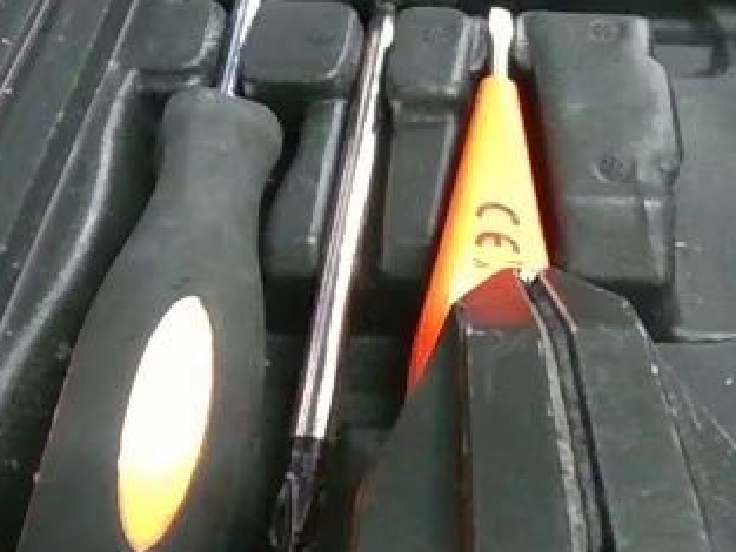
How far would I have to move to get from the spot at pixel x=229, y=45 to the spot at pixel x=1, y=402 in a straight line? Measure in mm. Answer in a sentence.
The spot at pixel x=229, y=45 and the spot at pixel x=1, y=402 sit about 67 mm from each other.
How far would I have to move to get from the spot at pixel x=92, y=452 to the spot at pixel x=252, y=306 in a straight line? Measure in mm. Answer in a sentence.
The spot at pixel x=92, y=452 and the spot at pixel x=252, y=306 sit about 25 mm from each other.
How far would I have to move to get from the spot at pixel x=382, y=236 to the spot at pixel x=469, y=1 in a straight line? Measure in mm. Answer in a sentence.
The spot at pixel x=382, y=236 and the spot at pixel x=469, y=1 sit about 63 mm from each other.
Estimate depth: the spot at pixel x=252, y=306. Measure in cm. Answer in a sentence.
In camera coordinates, the spot at pixel x=252, y=306 has a depth of 11.3 cm.
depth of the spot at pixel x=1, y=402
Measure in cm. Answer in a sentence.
The distance between the lens and the spot at pixel x=1, y=402 is 10.6 cm.
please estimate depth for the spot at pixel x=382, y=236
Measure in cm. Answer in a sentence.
The spot at pixel x=382, y=236 is at a depth of 12.4 cm.
